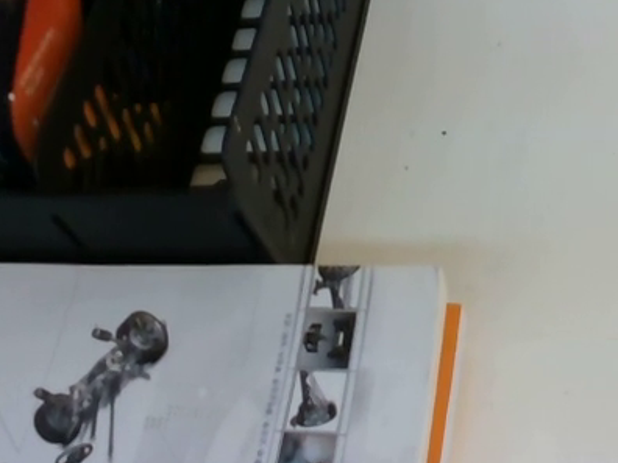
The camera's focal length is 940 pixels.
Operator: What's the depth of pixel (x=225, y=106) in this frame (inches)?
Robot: 20.2 inches
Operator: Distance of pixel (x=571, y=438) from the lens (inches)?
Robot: 14.3 inches
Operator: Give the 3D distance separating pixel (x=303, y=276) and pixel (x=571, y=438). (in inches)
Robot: 4.9 inches
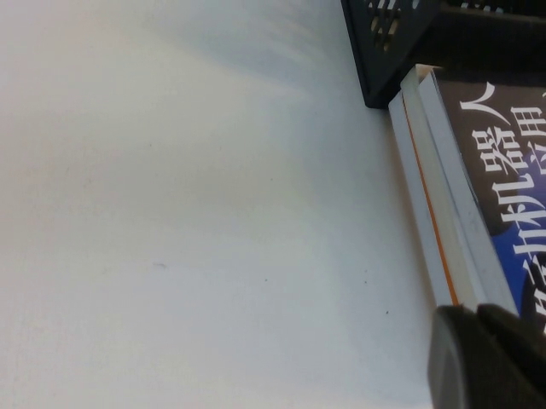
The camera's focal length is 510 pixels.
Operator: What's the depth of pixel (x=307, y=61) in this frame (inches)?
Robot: 15.7 inches
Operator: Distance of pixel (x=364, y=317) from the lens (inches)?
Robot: 12.3 inches
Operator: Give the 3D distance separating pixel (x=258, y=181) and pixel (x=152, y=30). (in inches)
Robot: 5.2 inches
